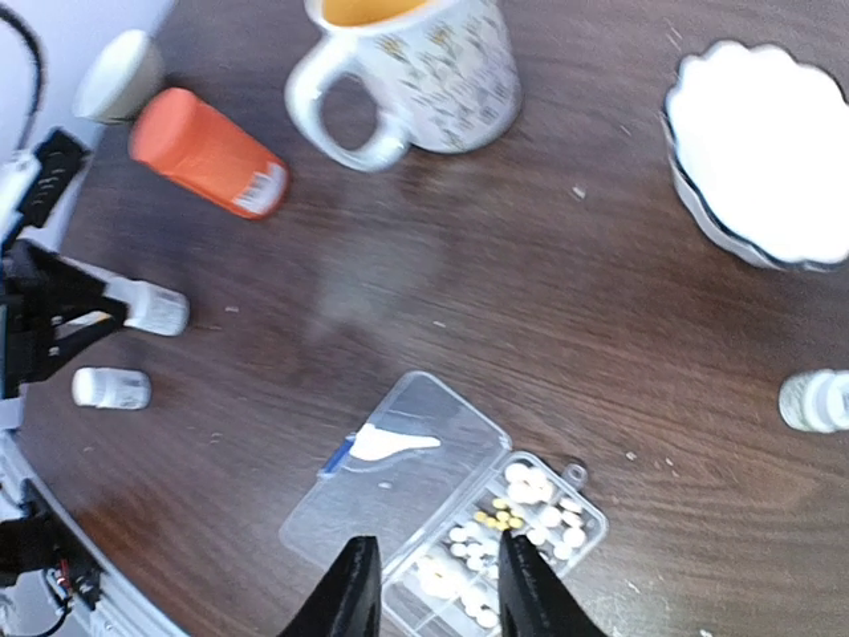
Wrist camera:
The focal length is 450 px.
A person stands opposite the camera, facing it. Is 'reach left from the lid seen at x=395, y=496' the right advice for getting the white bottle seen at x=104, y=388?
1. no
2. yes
1
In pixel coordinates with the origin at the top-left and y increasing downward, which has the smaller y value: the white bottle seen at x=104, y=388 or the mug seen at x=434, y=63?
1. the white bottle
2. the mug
2
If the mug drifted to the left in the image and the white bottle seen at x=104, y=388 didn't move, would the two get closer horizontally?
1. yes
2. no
1
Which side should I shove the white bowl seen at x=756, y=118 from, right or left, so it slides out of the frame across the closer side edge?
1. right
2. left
2
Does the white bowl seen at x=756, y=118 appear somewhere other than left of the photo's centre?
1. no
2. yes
2
